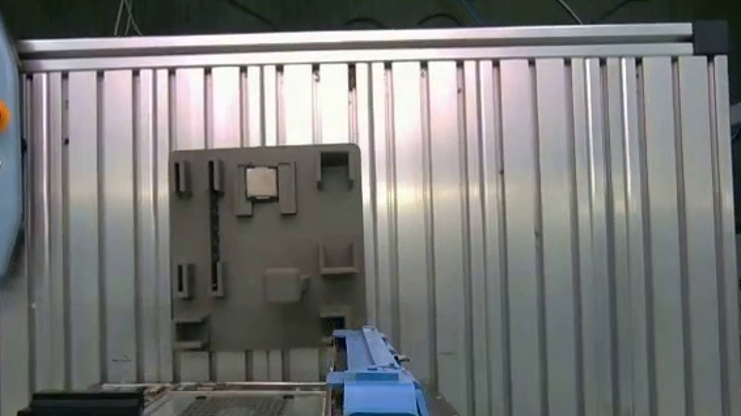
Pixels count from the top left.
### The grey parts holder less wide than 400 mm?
yes

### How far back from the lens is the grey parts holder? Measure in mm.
approximately 560 mm

